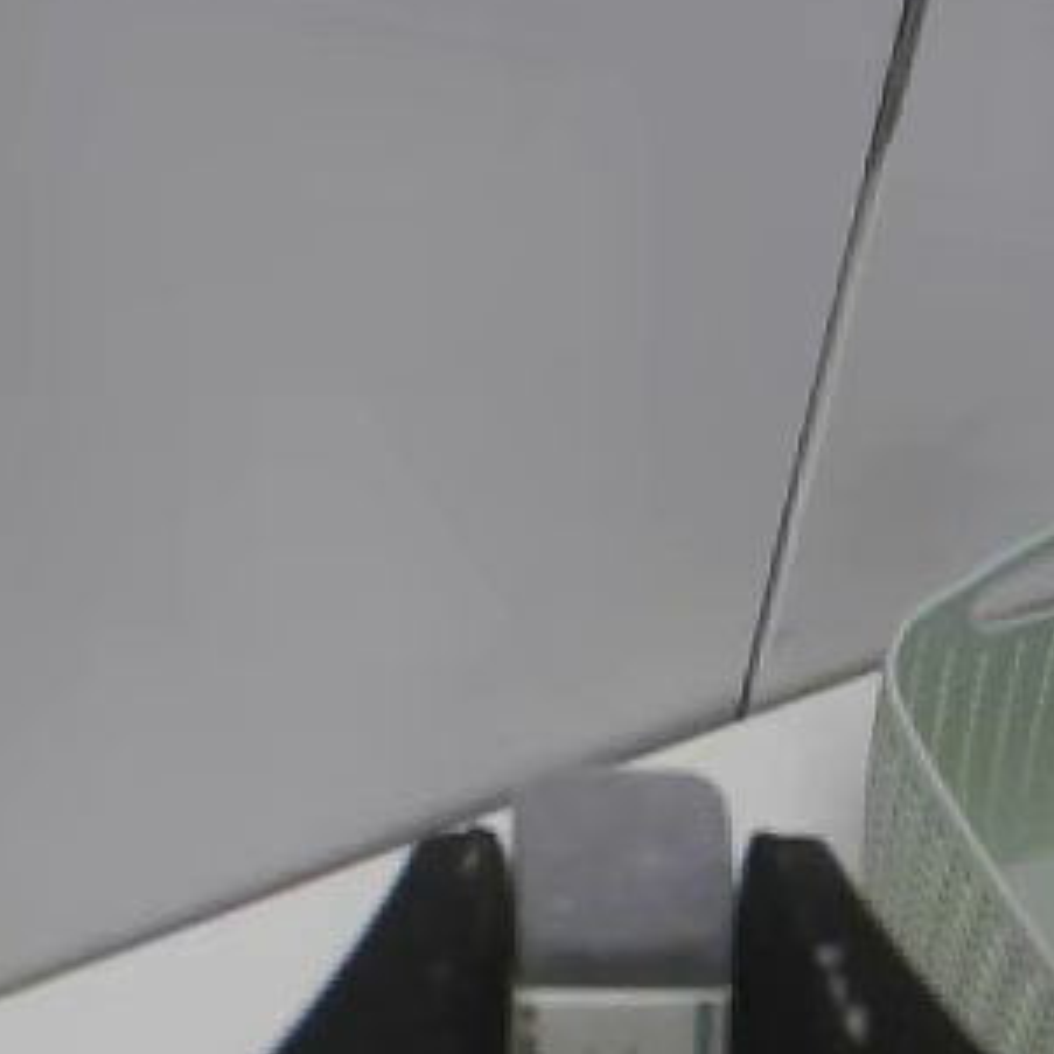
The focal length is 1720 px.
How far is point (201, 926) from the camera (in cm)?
39.8
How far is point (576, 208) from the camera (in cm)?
32.6
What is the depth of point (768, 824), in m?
0.435
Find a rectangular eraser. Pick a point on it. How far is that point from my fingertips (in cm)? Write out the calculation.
Where the fingertips would meet: pixel (620, 1009), depth ~ 12.0 cm
Rectangular eraser: pixel (625, 880), depth ~ 11.2 cm
Ahead = object depth - fingertip depth = 11.2 - 12.0 = -0.8 cm
Right of the fingertips ~ 0.0 cm
Down from the fingertips ~ -1.1 cm
Straight-line distance = sqrt(ahead**2 + right**2 + down**2) = sqrt((-0.8)**2 + 0.0**2 + (-1.1)**2) = 1.4 cm
